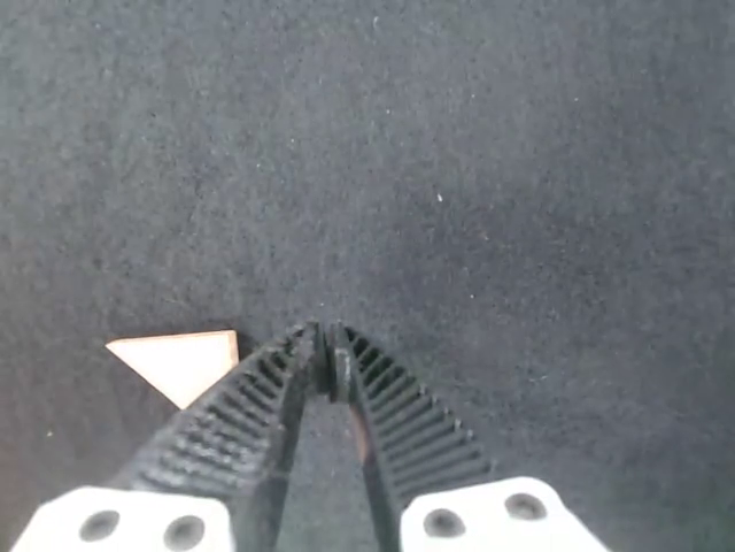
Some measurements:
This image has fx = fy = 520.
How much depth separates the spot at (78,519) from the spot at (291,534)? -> Around 8.0cm
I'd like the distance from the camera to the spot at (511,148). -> Around 14.6cm
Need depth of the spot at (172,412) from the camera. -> Around 15.1cm
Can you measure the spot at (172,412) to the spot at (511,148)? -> Around 12.3cm
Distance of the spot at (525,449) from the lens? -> Around 14.9cm
